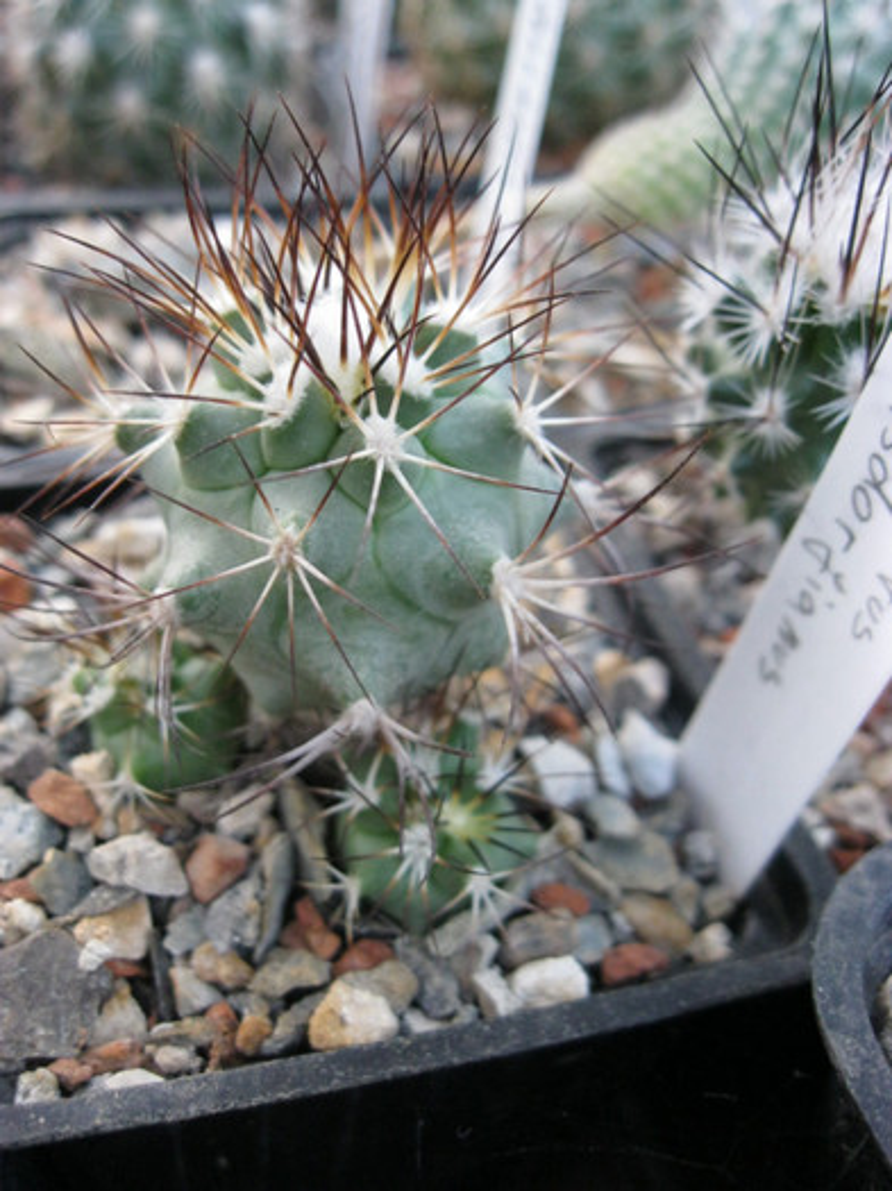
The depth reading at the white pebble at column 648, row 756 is 22.2 centimeters.
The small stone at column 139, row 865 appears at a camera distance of 19.7 centimeters.
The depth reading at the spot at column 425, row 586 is 17.5 centimeters.
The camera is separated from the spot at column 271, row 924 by 19.6 centimeters.
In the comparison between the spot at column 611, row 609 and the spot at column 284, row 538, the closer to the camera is the spot at column 284, row 538.
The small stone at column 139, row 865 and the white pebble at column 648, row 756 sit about 6.2 centimeters from each other.
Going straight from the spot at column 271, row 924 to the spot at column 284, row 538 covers 4.7 centimeters.
